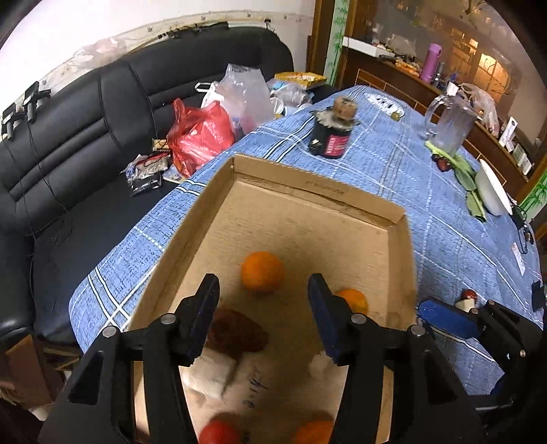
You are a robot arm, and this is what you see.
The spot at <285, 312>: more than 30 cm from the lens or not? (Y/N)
N
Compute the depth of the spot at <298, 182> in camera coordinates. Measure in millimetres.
214 mm
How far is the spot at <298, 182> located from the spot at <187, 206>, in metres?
0.120 m
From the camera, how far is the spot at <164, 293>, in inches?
5.8 in
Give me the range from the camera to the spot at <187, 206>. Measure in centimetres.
21.5 cm
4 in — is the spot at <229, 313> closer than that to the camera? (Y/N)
N
